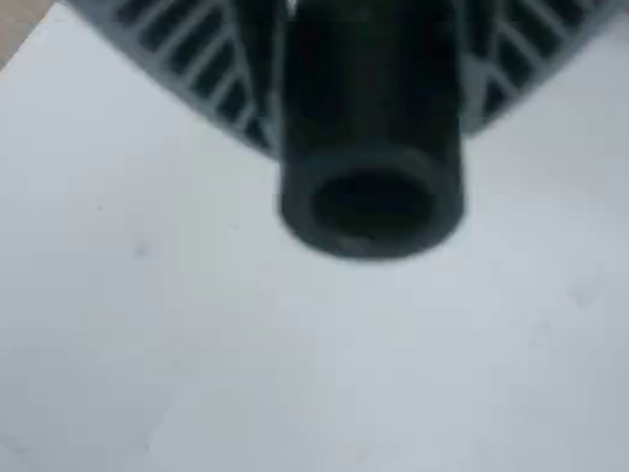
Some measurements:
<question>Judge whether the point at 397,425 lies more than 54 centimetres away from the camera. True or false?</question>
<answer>false</answer>
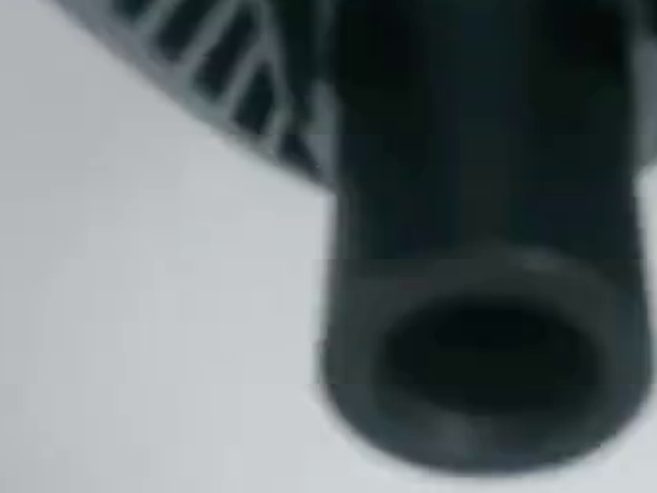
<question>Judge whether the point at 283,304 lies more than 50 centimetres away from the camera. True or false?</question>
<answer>false</answer>
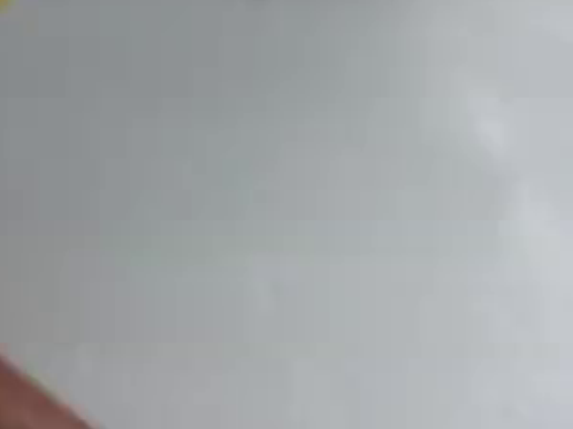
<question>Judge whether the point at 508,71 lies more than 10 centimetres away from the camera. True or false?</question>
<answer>true</answer>
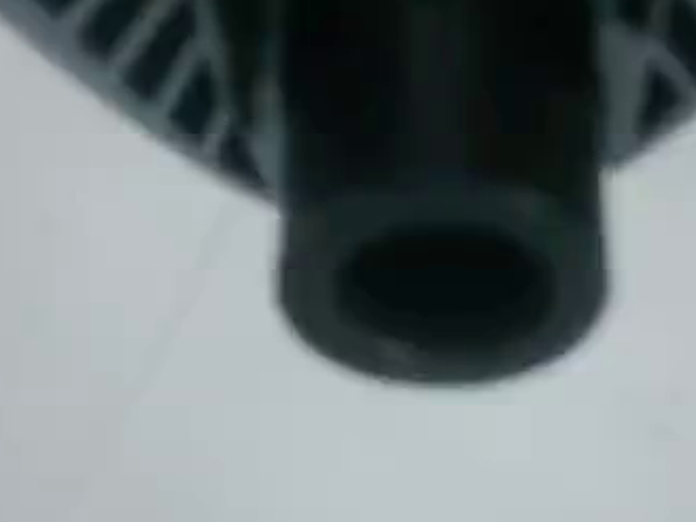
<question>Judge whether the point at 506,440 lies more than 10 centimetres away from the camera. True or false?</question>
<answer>true</answer>
